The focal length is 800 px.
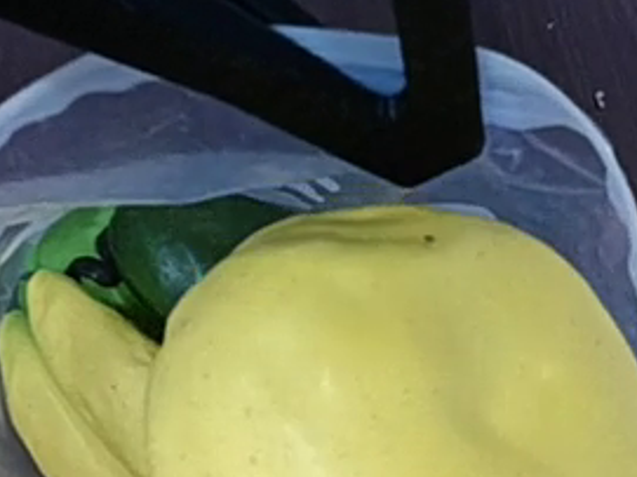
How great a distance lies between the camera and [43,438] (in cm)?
24.7

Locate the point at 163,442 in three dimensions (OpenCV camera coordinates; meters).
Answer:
(-0.018, 0.023, 0.087)

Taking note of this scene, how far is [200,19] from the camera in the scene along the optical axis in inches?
3.81

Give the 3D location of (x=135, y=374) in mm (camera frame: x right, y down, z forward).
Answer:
(-54, 41, 230)

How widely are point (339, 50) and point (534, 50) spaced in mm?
391

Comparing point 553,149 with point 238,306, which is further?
point 553,149

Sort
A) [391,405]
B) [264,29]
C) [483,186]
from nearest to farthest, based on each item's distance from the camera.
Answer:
[391,405]
[264,29]
[483,186]

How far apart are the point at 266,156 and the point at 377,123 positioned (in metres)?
0.05

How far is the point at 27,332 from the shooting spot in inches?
10.02

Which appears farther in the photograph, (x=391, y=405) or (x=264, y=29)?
(x=264, y=29)

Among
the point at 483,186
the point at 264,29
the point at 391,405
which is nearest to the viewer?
the point at 391,405

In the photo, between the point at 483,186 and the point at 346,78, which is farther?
the point at 483,186

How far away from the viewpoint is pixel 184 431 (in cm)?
8.5

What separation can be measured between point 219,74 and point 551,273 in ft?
0.16

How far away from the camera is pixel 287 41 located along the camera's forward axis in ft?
0.35

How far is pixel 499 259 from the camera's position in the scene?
93 mm

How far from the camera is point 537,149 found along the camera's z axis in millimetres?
117

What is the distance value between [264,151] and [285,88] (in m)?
0.05

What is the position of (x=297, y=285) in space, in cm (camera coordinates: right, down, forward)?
(-0.2, 0.5, 8.7)

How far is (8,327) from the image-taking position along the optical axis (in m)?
0.26

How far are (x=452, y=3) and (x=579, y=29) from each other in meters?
0.43

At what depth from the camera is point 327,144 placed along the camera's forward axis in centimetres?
11.3
